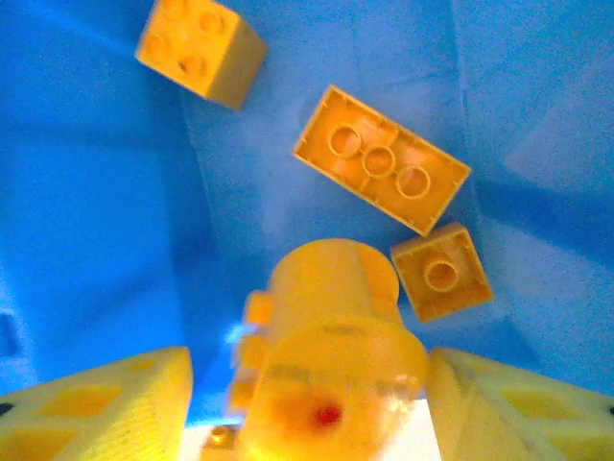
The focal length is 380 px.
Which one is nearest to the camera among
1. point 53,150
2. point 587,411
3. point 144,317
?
point 587,411

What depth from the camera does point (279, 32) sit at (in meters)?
0.168

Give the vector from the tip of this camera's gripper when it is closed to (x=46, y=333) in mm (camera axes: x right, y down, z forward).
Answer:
(-67, -8, 1)

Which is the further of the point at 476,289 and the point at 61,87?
the point at 476,289

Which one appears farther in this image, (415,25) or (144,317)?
(415,25)

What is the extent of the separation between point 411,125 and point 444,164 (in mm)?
27

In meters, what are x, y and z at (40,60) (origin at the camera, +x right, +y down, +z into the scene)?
(-0.076, -0.048, 0.107)

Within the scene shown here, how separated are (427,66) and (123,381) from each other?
0.520ft

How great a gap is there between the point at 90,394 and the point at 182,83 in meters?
0.112

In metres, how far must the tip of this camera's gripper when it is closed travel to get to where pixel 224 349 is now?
0.096

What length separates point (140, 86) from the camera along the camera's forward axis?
0.151 metres

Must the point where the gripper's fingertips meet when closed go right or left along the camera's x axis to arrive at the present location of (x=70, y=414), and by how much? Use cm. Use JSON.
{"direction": "left", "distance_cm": 4.5}

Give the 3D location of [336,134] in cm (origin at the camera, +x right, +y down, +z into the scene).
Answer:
(1.3, -3.9, 15.3)

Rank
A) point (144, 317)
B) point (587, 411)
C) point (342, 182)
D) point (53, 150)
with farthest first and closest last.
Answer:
point (342, 182)
point (144, 317)
point (53, 150)
point (587, 411)

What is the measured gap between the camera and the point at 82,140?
117 mm

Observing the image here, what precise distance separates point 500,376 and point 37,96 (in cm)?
13.5

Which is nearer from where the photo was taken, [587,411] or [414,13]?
[587,411]

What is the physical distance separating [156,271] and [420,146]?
113 mm

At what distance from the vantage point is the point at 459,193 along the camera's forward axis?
16.3cm

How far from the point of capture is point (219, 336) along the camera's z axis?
0.177 m

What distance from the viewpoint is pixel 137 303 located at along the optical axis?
12.8cm

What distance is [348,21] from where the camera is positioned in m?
0.163

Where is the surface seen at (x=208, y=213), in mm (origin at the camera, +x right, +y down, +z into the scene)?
(-48, -8, 188)

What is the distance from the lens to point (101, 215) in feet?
0.391

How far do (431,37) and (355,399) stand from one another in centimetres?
14.7

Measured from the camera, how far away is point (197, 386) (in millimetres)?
154

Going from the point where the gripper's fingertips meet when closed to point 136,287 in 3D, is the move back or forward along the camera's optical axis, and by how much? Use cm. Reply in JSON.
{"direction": "forward", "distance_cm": 3.5}
